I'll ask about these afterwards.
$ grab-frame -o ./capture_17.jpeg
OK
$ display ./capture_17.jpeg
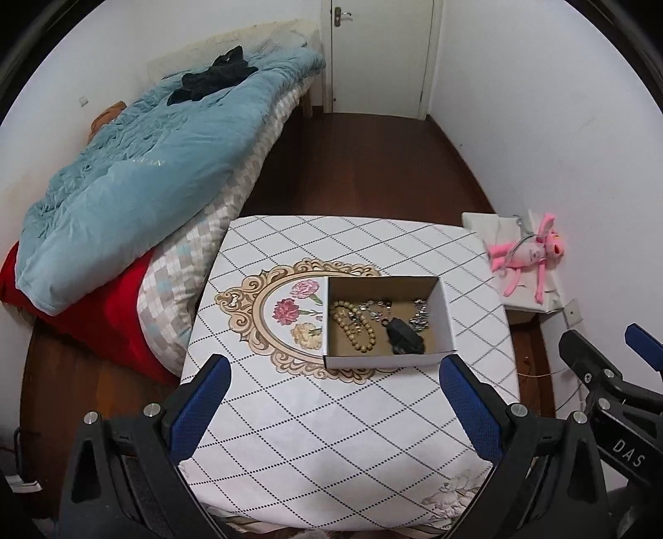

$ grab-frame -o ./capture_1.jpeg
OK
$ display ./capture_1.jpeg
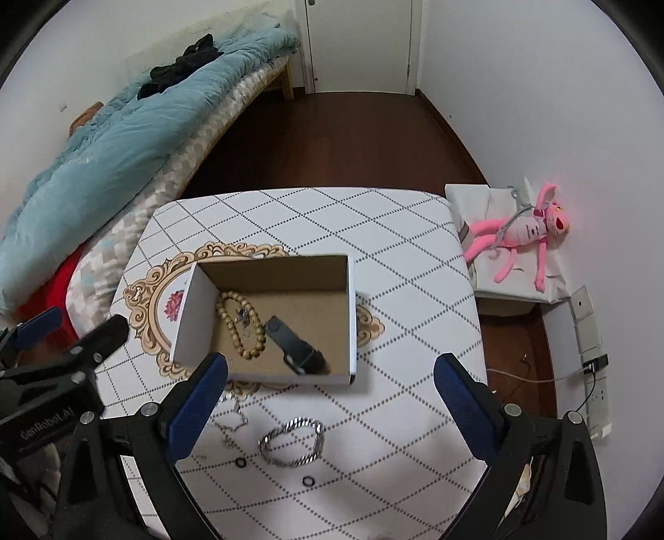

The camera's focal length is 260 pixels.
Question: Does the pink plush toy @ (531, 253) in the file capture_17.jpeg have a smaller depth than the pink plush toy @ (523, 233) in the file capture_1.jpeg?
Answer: No.

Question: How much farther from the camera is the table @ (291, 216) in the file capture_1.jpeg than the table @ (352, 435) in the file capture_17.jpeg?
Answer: 7.8 centimeters.

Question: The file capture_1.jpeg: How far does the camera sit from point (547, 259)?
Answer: 55.6 centimeters.

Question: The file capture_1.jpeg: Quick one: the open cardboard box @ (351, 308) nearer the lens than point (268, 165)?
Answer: Yes.

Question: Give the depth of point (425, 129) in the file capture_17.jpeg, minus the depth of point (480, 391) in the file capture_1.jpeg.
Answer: 175.4 centimeters.

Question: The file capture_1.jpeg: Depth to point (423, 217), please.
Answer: 37.7 centimeters.

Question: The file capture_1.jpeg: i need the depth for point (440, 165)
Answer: 116.0 centimeters.

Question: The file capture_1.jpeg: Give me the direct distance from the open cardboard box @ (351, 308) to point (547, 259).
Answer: 71.3 centimeters.

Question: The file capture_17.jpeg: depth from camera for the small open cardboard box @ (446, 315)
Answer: 34.1 centimeters.

